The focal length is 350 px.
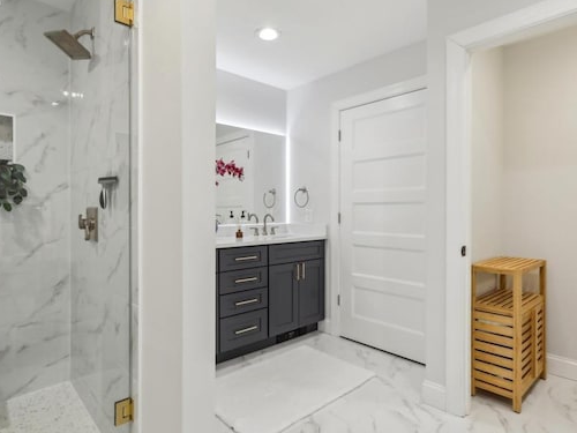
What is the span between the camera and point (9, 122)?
192cm

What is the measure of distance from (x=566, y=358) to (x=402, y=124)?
2.10 m

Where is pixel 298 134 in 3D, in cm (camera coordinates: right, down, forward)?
(10, -85, 372)

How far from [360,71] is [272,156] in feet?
3.75

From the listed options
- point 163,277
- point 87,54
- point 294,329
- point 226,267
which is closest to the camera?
point 163,277

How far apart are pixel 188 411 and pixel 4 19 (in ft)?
7.24

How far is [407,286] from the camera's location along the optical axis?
289 centimetres

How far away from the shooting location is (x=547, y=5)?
5.71 feet

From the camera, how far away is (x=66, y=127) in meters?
2.06

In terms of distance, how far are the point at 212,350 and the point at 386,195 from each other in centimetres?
220

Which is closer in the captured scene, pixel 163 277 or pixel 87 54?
pixel 163 277

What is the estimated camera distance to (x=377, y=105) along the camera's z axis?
309cm

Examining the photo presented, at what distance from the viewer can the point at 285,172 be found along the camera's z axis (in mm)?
3787

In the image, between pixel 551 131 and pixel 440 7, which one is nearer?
pixel 440 7

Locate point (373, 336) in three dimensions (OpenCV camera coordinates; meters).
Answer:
(0.75, 1.07, 3.11)

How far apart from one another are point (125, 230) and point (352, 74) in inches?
101

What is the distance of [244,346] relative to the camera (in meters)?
2.91

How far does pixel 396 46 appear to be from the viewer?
114 inches

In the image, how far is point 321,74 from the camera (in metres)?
3.44

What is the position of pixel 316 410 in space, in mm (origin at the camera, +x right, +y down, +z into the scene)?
(167, 1153, 2063)

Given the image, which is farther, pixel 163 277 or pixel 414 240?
pixel 414 240

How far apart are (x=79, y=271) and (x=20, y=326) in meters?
0.46

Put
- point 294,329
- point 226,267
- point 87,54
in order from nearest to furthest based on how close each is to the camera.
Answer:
point 87,54
point 226,267
point 294,329
